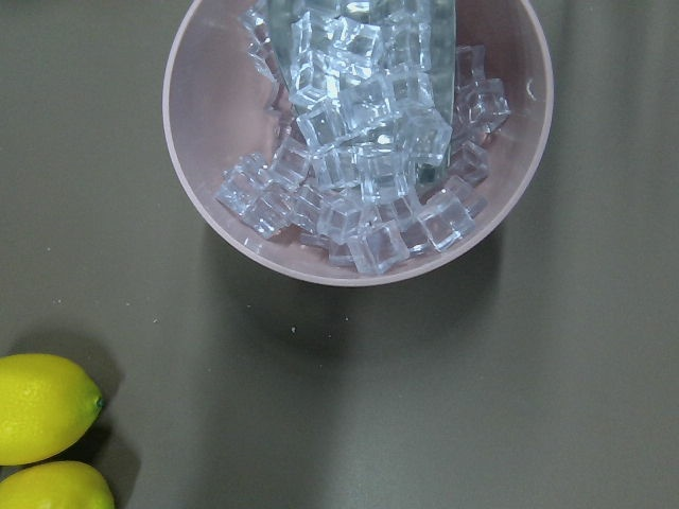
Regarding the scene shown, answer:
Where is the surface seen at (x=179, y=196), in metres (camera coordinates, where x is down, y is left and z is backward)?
(-0.042, 0.120, -0.365)

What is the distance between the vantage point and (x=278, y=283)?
0.351 metres

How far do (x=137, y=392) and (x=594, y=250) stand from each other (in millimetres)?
335

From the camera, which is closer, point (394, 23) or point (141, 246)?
point (394, 23)

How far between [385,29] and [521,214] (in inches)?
6.18

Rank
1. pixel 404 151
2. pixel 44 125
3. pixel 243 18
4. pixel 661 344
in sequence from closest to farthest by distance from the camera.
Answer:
pixel 404 151 < pixel 243 18 < pixel 661 344 < pixel 44 125

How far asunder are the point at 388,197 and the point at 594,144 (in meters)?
0.175

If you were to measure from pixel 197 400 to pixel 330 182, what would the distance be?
0.614 ft

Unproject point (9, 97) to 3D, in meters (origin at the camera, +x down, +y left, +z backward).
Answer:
(-0.123, 0.262, -0.385)

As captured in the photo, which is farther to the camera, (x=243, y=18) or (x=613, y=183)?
(x=613, y=183)

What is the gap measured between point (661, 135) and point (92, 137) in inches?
16.28

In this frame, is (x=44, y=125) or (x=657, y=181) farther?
(x=44, y=125)

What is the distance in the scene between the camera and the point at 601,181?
0.338m

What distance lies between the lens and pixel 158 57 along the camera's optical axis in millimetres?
379

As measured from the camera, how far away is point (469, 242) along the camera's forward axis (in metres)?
0.243

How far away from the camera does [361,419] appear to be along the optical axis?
335 mm

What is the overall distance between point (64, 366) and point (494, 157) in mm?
310

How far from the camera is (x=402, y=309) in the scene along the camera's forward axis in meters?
0.341

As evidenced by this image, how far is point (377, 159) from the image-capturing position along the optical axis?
264 millimetres

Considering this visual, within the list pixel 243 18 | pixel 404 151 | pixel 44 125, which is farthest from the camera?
pixel 44 125

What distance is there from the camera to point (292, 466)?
33.6 cm

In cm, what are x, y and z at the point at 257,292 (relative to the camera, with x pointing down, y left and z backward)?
(2.8, 6.0, -35.1)

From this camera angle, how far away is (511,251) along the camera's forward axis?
33.9 cm
